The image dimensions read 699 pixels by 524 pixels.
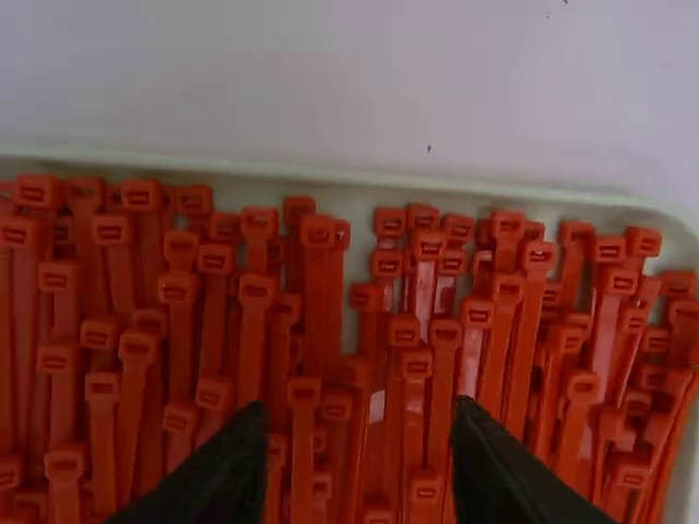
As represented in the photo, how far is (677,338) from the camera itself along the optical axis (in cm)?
13.6

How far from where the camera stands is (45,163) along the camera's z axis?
0.387ft

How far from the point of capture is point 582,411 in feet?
0.422

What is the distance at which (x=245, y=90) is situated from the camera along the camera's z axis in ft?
0.416

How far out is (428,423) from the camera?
132 mm

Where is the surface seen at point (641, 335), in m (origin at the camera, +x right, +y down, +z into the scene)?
(0.094, 0.024, 0.134)

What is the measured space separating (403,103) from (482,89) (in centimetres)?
2.6

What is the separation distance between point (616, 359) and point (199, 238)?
134 mm

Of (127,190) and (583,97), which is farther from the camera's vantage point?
(583,97)

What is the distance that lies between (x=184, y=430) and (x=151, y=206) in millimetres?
63

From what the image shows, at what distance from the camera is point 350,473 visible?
0.131m

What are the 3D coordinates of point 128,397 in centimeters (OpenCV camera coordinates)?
(-6.2, 3.8, 12.0)

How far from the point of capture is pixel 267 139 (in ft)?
0.420

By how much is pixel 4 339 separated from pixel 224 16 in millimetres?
110

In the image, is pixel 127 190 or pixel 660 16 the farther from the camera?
pixel 660 16

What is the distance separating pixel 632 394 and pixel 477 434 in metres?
0.093

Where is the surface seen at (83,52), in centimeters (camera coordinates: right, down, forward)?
(-7.5, -5.9, 12.2)

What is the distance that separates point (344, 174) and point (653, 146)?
0.105 metres

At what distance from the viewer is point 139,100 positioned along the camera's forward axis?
0.125 metres

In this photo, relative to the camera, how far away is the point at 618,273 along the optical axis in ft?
0.416
